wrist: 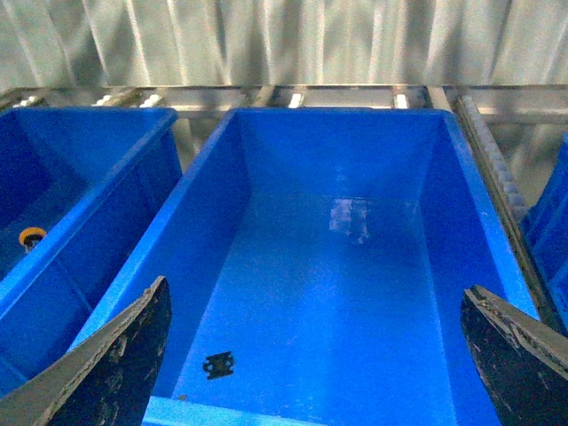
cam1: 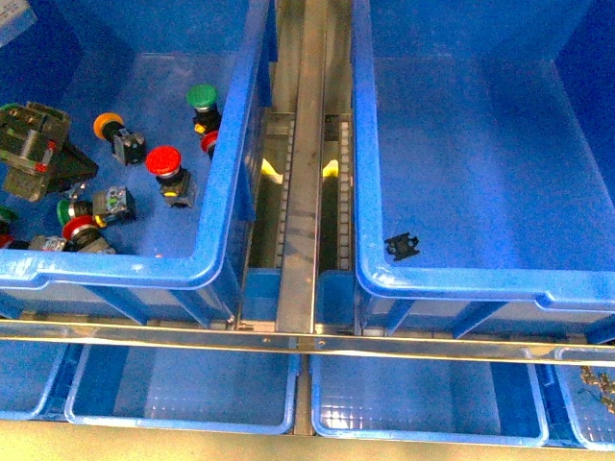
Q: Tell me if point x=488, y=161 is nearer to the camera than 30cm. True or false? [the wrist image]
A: False
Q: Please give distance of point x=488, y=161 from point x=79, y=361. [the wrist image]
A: 73.0cm
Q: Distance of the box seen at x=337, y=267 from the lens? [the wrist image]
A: 55.0cm
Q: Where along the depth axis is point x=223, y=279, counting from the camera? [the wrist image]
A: 54.1cm
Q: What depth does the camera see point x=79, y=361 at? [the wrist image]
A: 6.8cm
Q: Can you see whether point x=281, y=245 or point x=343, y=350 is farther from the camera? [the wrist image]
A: Point x=281, y=245
